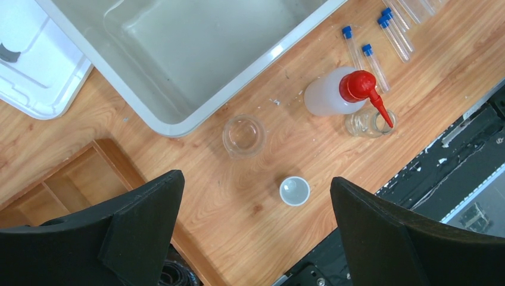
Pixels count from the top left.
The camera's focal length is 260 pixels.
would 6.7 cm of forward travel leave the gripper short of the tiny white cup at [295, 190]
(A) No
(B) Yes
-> (B)
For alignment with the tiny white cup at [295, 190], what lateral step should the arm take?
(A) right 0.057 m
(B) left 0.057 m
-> (A)
